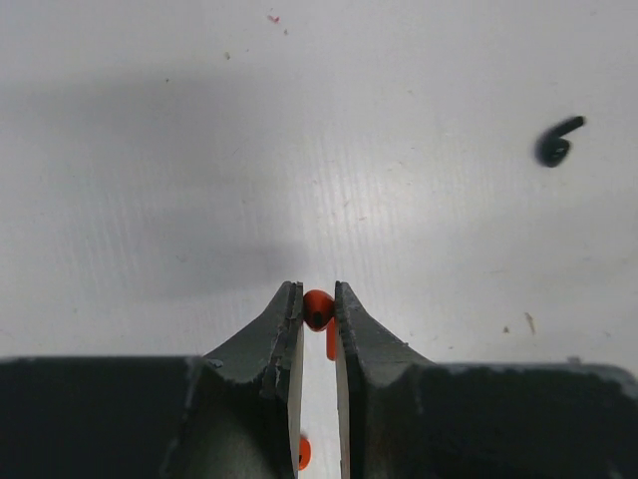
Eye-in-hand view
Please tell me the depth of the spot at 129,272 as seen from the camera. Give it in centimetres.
18.7
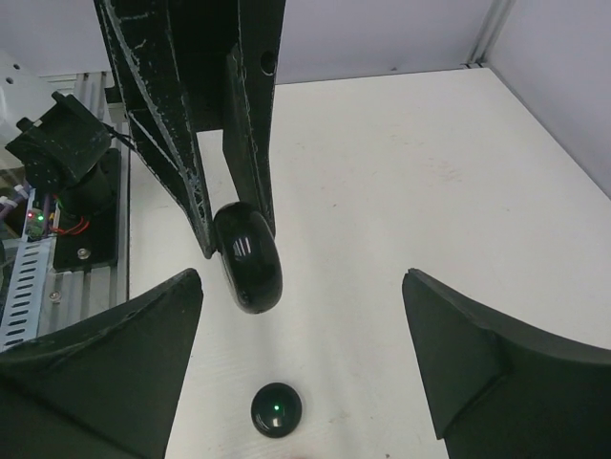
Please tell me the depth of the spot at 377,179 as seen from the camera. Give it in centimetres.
55.6
